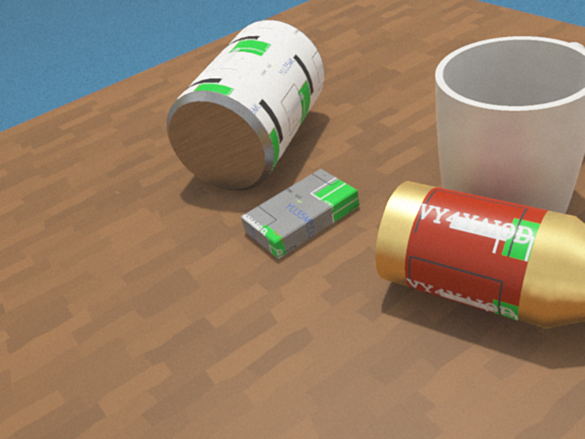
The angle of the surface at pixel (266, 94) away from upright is 40°.
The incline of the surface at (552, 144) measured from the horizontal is 89°.
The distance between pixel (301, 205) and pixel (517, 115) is 5.2 inches.
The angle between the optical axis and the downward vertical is 51°.
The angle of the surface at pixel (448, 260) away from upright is 29°.
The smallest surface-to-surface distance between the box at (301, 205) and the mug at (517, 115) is 1.9 inches.
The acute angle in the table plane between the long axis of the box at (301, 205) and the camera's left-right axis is 38°.
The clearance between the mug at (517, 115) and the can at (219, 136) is 3.8 inches.
